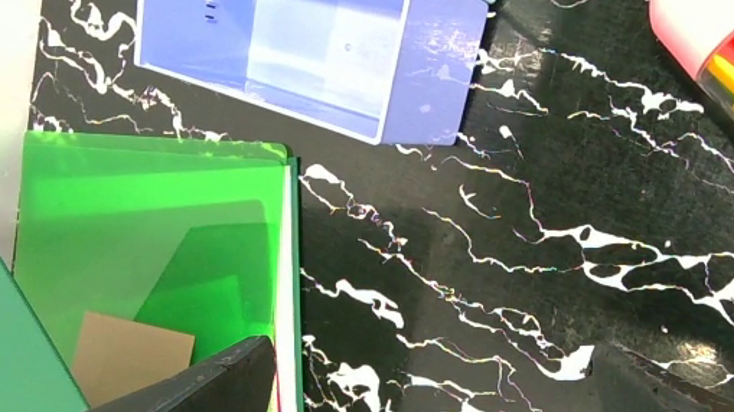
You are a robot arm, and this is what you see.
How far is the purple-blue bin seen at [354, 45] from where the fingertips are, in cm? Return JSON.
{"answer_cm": 23.2}
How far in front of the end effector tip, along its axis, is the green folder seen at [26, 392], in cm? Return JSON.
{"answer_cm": 2.8}
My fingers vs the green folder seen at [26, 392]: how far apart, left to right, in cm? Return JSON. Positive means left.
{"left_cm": 16.5}
